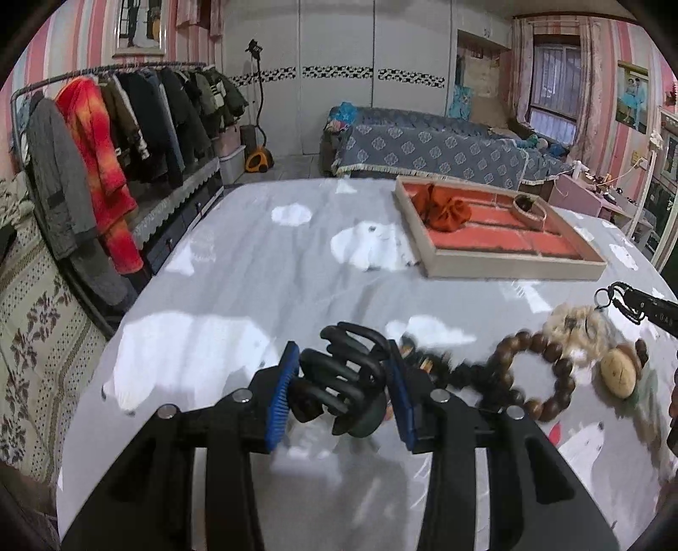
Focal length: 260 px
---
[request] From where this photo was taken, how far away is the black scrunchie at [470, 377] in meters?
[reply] 0.17
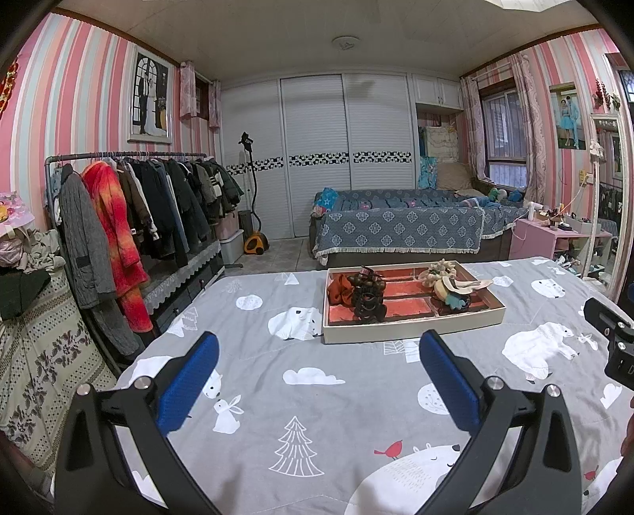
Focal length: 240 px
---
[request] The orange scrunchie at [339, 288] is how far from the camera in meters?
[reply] 0.48
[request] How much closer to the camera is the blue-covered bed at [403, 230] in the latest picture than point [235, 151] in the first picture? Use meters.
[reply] 0.86
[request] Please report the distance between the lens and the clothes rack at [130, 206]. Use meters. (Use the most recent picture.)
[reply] 1.07
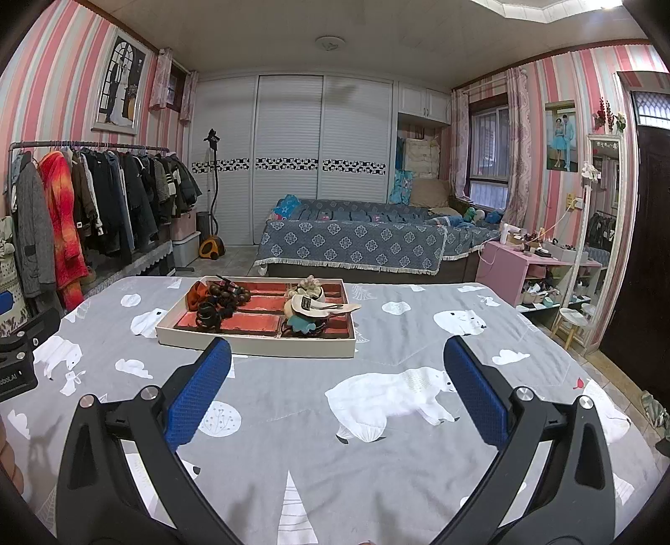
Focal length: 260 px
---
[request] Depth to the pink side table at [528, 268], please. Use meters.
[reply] 1.51
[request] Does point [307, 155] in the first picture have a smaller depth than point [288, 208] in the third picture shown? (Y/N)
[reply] N
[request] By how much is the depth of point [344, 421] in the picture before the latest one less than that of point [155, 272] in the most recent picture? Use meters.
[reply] 1.85
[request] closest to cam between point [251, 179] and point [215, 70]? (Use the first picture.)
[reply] point [215, 70]
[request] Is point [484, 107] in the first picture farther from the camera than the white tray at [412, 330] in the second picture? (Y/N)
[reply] Y
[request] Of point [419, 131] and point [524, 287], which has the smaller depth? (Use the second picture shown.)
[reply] point [524, 287]
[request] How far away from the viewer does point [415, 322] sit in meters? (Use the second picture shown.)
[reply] 0.35
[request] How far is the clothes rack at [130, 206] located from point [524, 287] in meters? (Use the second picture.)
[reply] 1.74
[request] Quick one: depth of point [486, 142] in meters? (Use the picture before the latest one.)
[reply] 2.73
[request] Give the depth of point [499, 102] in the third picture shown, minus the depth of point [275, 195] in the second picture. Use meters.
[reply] -1.32
